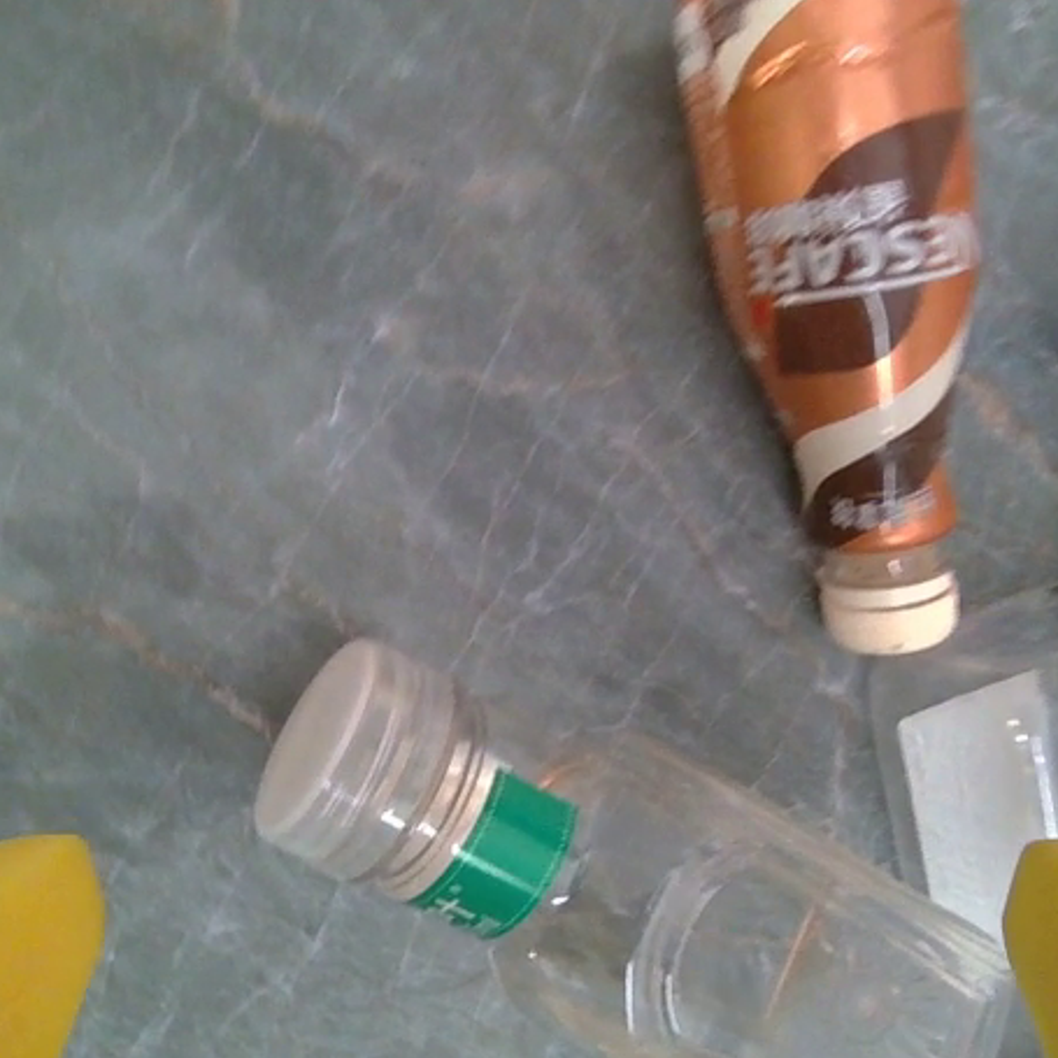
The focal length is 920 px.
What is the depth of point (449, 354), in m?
0.20
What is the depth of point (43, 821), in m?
0.17
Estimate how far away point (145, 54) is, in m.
0.18
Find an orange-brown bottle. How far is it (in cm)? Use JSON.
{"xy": [826, 98], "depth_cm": 18.3}
